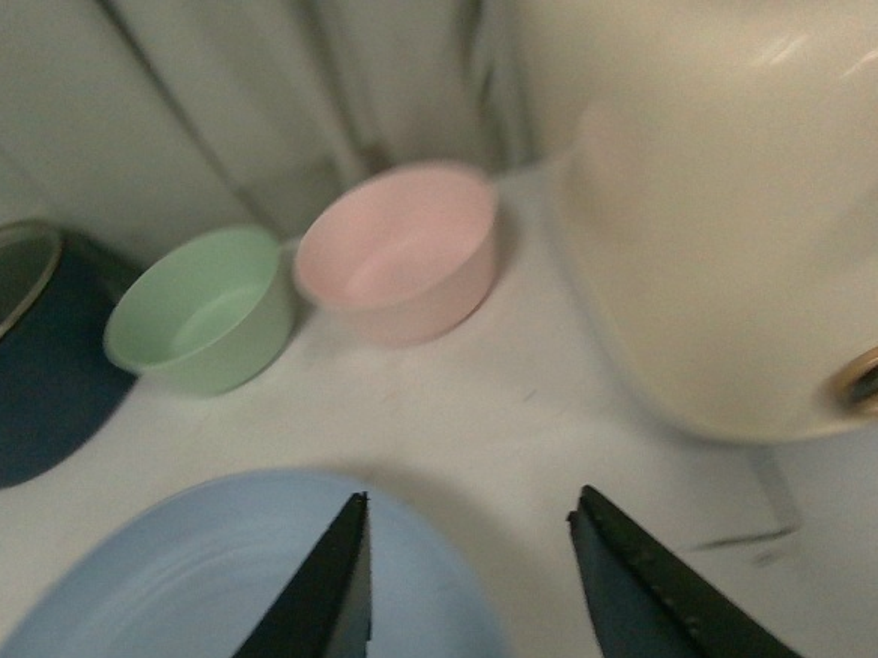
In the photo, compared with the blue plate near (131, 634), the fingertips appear higher.
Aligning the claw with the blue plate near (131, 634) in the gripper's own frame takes 129 mm left and 170 mm down.
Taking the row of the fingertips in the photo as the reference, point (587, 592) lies below it.
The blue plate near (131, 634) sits 234 mm from the gripper's fingertips.
